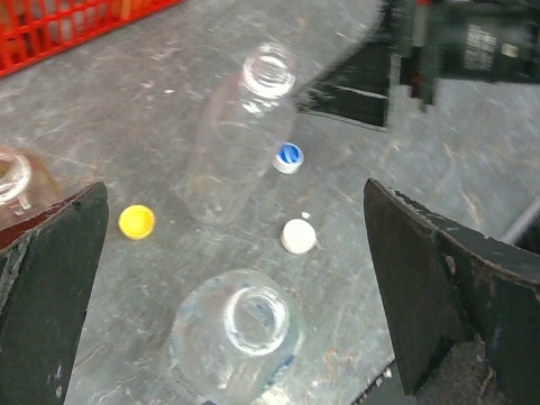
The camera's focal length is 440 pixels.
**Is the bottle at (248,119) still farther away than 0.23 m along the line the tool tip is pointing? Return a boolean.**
false

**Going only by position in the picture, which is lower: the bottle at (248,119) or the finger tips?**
the finger tips

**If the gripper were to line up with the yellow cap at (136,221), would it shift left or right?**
left

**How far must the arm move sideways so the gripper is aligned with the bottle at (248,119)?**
right: 0.007 m

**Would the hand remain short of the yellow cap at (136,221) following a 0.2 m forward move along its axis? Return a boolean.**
false

